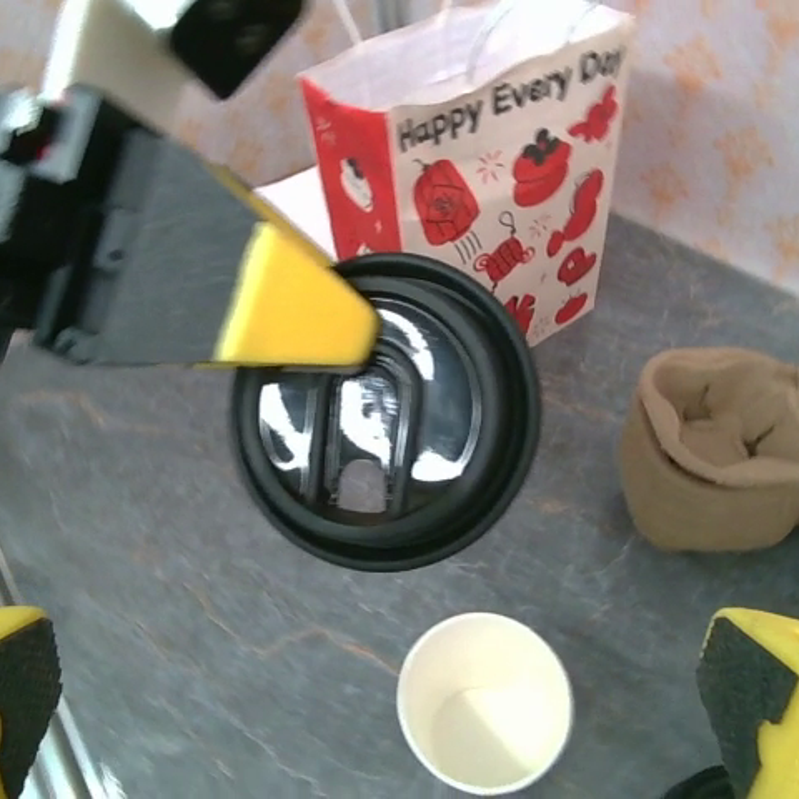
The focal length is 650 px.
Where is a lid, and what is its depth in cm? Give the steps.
Position in the image: (382, 466)
Edge pixels: (286, 534), (499, 303)
Apparent span = sqrt((499 - 286)**2 + (534 - 303)**2) = 314 px
Physical span ~ 8.5 cm
Distance from the camera = focal length * physical span / apparent span = 650 * 8.5 / 314 = 17.6 cm
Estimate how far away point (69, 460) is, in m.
0.595
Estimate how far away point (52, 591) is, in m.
0.506
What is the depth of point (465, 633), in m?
0.364
